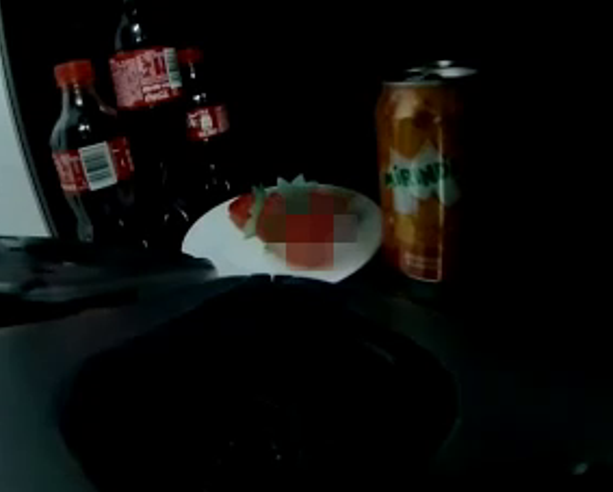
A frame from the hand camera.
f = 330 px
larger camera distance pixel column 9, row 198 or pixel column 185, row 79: pixel column 9, row 198
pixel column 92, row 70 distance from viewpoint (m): 0.183
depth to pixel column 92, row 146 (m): 0.190
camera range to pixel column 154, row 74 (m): 0.215
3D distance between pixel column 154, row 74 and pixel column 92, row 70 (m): 0.050
